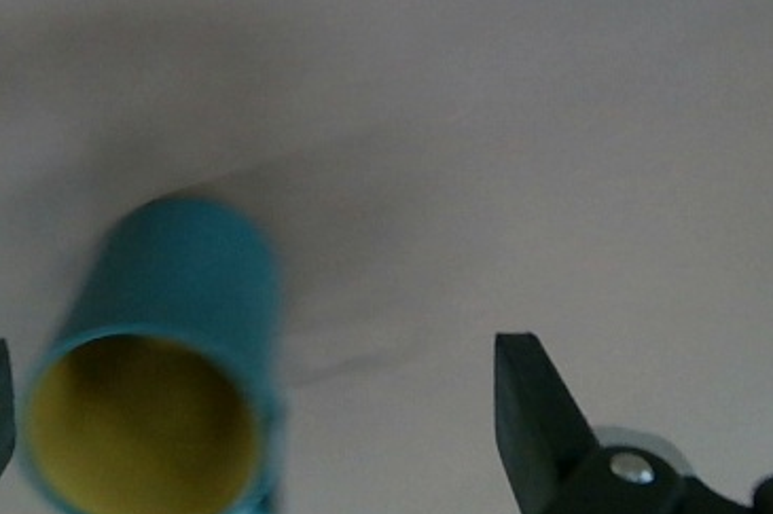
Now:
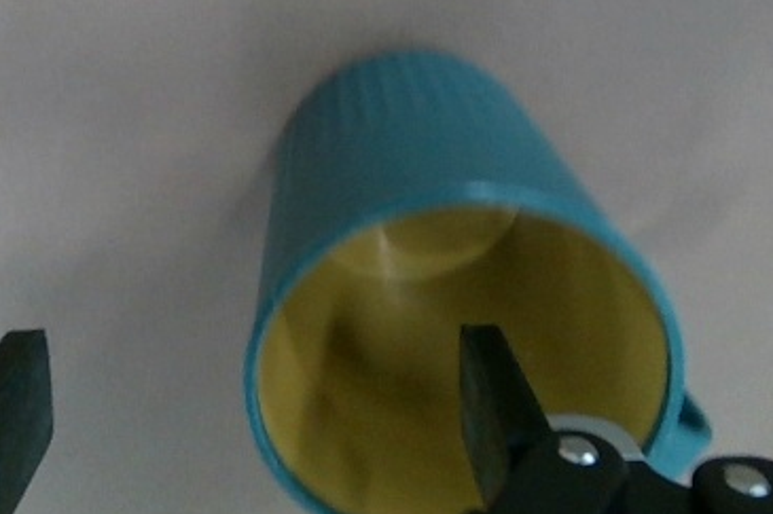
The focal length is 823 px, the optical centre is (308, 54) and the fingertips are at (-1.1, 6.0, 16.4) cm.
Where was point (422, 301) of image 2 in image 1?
[144, 381]
